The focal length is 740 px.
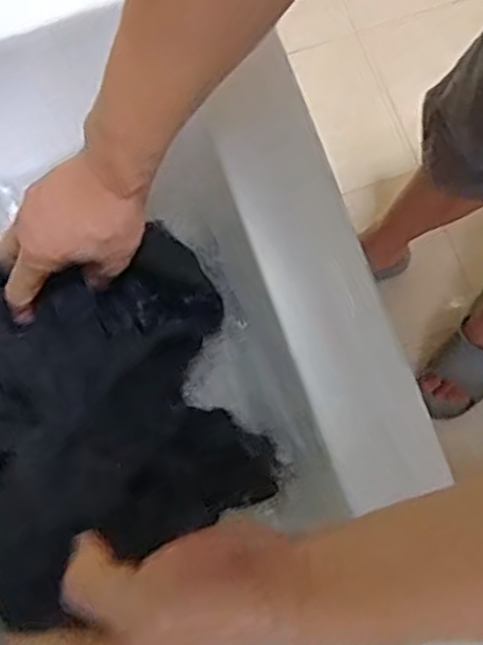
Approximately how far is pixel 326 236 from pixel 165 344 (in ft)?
0.532

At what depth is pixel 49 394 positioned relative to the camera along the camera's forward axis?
537 millimetres

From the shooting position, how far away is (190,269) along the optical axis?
610 millimetres

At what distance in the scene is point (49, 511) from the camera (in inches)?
19.36

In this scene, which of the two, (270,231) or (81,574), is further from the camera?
(270,231)

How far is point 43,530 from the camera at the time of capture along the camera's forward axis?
1.585 feet

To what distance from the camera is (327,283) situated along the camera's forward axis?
619 mm

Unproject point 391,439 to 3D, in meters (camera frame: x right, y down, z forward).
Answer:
(0.110, 0.087, 0.564)

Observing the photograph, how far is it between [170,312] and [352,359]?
0.150 meters

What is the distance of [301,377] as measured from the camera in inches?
23.56

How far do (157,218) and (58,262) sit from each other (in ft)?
0.373

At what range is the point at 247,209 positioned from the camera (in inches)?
24.50

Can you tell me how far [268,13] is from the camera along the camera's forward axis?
0.419 metres

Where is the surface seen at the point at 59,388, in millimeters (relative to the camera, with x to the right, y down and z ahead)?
(-135, 48, 541)

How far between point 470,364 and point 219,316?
827 mm

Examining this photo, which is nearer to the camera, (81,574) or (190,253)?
(81,574)

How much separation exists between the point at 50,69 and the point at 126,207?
0.150 m

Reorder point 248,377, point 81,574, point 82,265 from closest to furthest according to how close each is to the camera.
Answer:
point 81,574
point 82,265
point 248,377

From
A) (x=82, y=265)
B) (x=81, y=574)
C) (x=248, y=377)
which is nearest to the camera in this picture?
(x=81, y=574)

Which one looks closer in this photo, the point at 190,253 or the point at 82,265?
the point at 82,265

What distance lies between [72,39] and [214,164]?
146 mm

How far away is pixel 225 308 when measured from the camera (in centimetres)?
60.1

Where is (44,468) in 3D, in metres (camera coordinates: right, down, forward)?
(-0.137, 0.101, 0.508)
